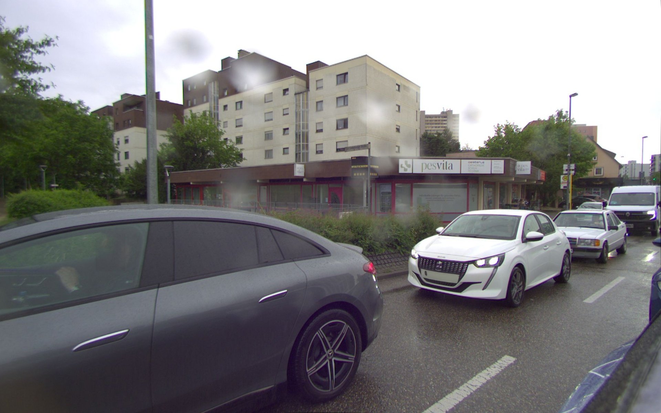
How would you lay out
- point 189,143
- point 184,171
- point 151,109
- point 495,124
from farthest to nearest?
point 495,124 > point 189,143 > point 184,171 > point 151,109

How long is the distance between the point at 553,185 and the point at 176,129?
4285 cm

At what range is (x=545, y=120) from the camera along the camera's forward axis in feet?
141

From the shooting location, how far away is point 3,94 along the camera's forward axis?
230 inches

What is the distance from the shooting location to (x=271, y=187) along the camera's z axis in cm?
2866

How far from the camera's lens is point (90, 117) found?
37.3 metres

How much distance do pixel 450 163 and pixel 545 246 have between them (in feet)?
50.4

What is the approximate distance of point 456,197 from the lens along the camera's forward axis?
21.9 metres

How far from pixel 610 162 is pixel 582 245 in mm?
72513

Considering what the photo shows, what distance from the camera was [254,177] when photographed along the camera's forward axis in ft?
91.9

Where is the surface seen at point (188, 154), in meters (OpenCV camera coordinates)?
(-15.67, -5.25, 39.05)

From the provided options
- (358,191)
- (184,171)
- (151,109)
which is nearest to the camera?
(151,109)

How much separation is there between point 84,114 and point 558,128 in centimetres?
5355

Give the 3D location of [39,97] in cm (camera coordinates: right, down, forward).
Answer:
(-515, -182, 614)

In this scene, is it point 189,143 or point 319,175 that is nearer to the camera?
point 319,175

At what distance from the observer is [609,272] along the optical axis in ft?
25.5

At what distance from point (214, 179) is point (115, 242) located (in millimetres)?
30802

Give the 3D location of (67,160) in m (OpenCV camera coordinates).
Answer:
(-26.20, -4.10, 34.69)

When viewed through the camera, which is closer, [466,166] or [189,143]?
[466,166]

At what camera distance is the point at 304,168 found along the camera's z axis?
24.4 meters

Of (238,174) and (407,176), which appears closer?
(407,176)

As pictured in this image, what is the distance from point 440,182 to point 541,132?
114 ft

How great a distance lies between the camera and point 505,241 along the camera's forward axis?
209 inches
